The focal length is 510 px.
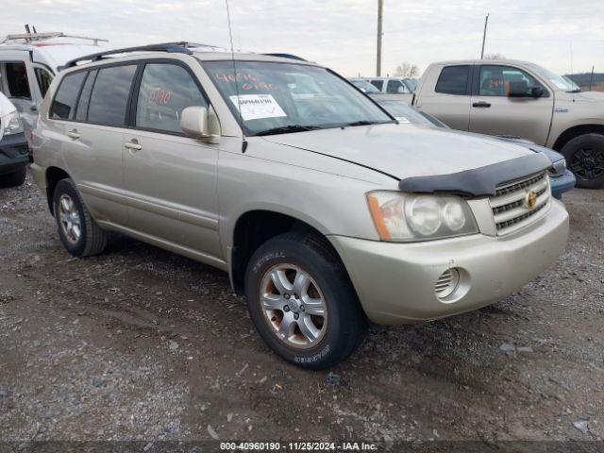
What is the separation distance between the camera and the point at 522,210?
8.66ft

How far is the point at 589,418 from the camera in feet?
7.91

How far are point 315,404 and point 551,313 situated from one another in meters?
1.88

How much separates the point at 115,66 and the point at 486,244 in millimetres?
3119

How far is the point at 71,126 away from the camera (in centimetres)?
430

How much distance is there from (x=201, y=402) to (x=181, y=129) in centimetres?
162

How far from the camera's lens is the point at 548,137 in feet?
23.8

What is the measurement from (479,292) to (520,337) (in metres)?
1.02

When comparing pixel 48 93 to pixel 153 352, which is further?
pixel 48 93

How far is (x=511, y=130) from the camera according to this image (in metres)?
7.46

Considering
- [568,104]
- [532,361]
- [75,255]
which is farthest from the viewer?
[568,104]

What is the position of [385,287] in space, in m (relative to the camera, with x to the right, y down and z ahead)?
(0.38, 0.28, 2.30)

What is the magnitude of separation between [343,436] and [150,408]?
968 mm

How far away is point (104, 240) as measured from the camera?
4570 millimetres

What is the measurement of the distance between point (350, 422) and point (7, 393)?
1.79m

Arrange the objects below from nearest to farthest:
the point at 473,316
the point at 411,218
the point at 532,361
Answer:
the point at 411,218, the point at 532,361, the point at 473,316

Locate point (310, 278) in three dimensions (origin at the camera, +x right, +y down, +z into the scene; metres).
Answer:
(0.04, 0.27, 2.61)

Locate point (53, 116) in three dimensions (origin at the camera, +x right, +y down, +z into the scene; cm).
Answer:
(-227, -100, 464)

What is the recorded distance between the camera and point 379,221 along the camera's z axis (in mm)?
2301

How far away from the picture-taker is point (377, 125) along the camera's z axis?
3.49 meters

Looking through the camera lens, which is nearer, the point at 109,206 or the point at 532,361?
the point at 532,361

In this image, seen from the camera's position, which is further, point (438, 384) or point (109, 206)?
point (109, 206)

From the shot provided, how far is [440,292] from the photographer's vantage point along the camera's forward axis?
229 centimetres
